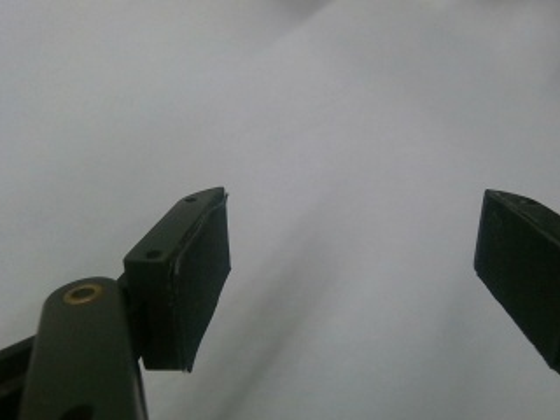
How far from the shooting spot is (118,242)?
161 millimetres

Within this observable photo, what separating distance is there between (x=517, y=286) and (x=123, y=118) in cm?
17.9

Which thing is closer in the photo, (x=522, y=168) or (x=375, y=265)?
(x=375, y=265)

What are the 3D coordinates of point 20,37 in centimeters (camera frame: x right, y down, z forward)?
(-13.3, -8.9, 20.8)

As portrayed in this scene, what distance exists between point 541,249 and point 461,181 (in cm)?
12.3

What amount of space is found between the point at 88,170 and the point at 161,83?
0.060 meters

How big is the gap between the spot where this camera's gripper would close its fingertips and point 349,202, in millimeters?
69

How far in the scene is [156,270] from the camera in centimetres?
7.0

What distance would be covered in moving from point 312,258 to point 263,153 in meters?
0.058

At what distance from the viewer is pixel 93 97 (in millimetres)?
194

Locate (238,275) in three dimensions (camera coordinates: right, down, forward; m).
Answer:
(-0.016, 0.027, 0.158)

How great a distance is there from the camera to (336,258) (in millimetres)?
164

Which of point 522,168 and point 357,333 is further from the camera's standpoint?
point 522,168

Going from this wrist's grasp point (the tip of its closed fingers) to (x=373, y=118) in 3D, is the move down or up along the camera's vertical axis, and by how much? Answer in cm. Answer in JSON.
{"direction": "up", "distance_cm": 5.2}

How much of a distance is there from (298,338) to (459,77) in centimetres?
18.3

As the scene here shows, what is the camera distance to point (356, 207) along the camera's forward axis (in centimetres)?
17.7

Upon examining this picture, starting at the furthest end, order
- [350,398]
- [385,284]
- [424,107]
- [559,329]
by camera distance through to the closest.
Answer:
1. [424,107]
2. [385,284]
3. [350,398]
4. [559,329]

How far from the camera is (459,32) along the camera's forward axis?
0.242 metres

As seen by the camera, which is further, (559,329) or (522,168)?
(522,168)

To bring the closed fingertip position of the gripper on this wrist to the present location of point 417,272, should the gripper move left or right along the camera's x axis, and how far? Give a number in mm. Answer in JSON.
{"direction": "right", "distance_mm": 41}

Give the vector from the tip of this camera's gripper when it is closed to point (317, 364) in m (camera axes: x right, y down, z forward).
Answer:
(-0.006, 0.057, 0.033)

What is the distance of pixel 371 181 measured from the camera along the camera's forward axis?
0.184 m

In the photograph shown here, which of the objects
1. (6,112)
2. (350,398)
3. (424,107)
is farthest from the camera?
(424,107)

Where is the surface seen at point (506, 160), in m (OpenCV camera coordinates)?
(0.124, -0.027, 0.197)

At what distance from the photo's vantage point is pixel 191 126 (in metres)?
0.191

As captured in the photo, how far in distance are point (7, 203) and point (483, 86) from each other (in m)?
0.253

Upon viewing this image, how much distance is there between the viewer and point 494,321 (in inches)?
6.14
